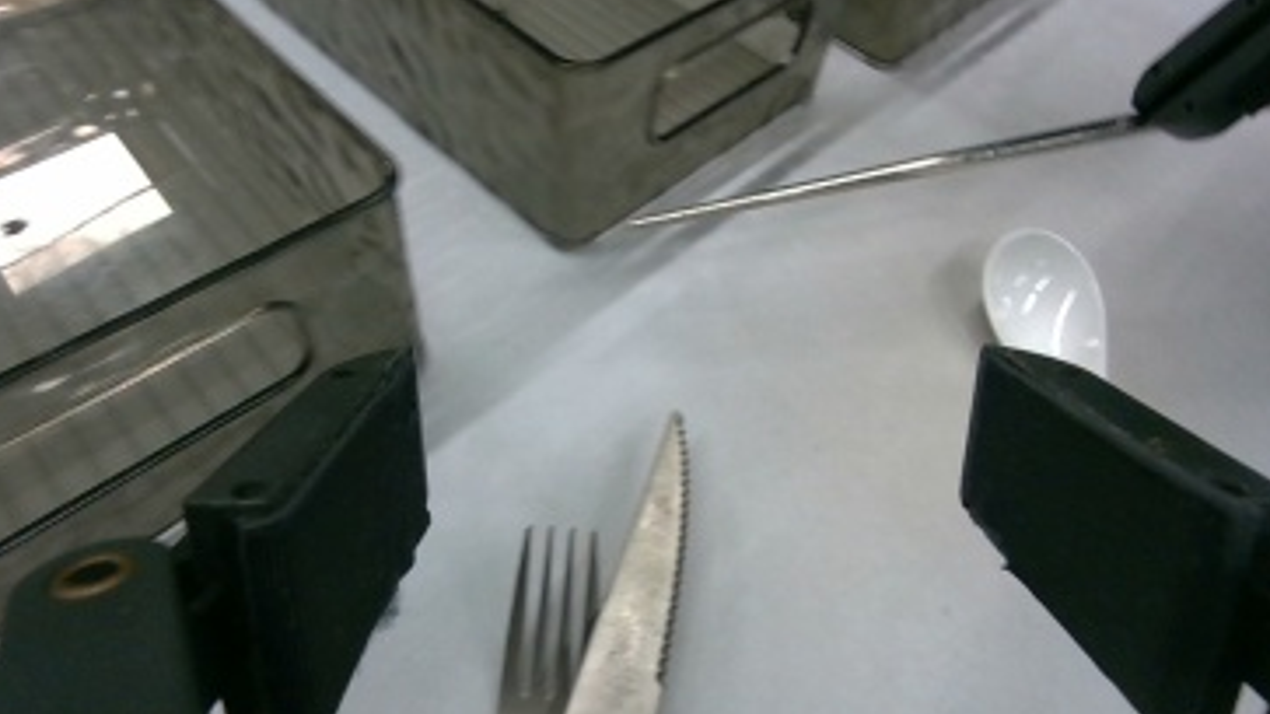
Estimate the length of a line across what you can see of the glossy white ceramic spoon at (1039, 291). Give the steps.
Actual size ≈ 4.3 cm
Edge pixels: (985, 274), (1105, 313)
Apparent size = √((1105 − 985)² + (313 − 274)²) = 126 px
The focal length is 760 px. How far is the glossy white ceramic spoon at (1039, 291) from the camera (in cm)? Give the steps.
Distance from the camera = focal length × actual size ÷ apparent size = 760 × 4.3 ÷ 126 = 25.9 cm
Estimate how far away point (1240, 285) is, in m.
0.290
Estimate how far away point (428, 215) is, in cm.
27.1
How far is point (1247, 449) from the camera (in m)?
0.245
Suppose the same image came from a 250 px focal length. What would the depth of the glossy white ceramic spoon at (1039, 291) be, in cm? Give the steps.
Distance from the camera = focal length × actual size ÷ apparent size = 250 × 4.3 ÷ 126 = 8.5 cm
